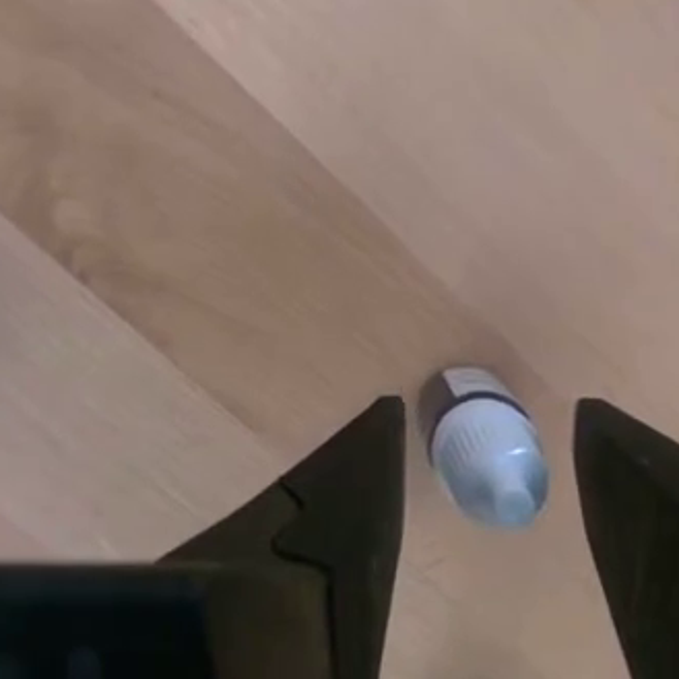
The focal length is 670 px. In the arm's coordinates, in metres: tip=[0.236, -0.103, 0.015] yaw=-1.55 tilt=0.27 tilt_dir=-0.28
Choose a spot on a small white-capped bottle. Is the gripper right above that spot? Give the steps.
Small white-capped bottle: pixel (483, 448)
Going straight down, the gripper lands at: (495, 436)
Offset right in the image ≈ -0.002 m
Offset up in the image ≈ -0.002 m
Image right, in the arm's axes = (cos(yaw), sin(yaw)) = (cos(-1.55), sin(-1.55)) = (0.021, -1.000)
Image up, in the arm's axes = (-sin(yaw), cos(yaw)) = (1.000, 0.021)
Move = offset right × image right + offset up × image up = -0.002 × (0.021, -1.000) + (-0.002) × (1.000, 0.021) = (-0.002, 0.002) m
Target = tip + move = (0.236, -0.103) + (-0.002, 0.002) = (0.234, -0.101) m
Distance to move = √((-0.002)² + 0.002²) = 0.003 m
Lined up (within 0.02 m)? 0.003 < 0.02, so yes
